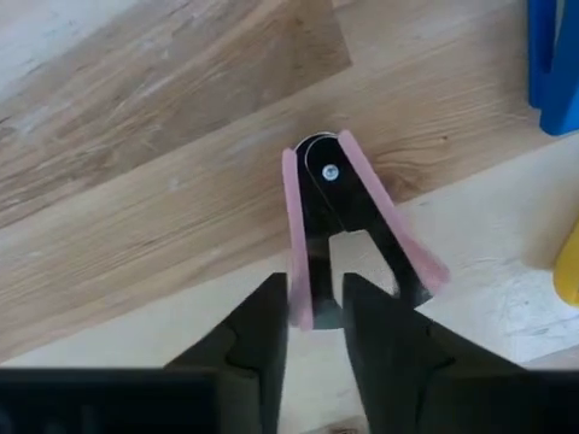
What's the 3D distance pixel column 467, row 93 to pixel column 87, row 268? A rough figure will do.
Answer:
~5 inches
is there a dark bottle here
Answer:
No
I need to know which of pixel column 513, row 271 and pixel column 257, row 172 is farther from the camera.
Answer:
Pixel column 513, row 271
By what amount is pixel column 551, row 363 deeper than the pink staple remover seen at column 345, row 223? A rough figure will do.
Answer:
~2 inches
